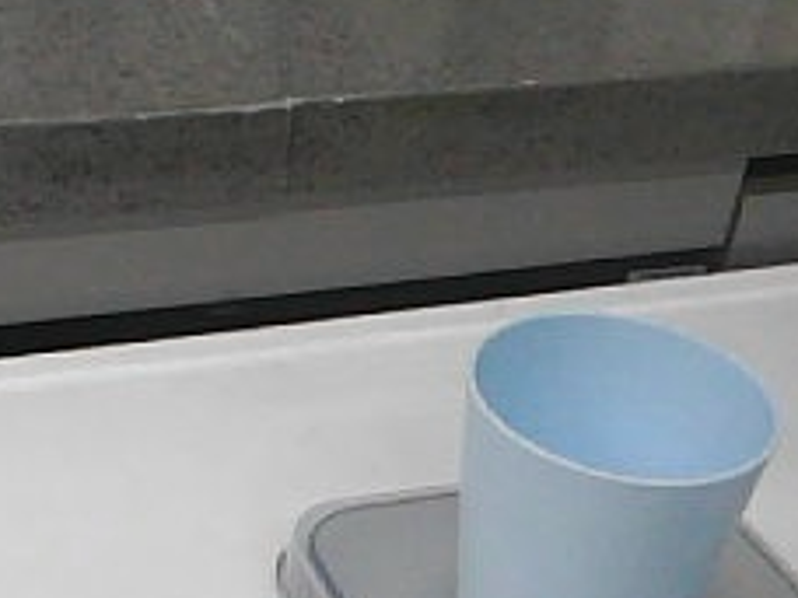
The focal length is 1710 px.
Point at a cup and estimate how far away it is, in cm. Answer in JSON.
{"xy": [617, 438], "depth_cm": 45.2}
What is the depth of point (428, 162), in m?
0.64
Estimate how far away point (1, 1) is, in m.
0.66
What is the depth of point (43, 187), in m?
0.59
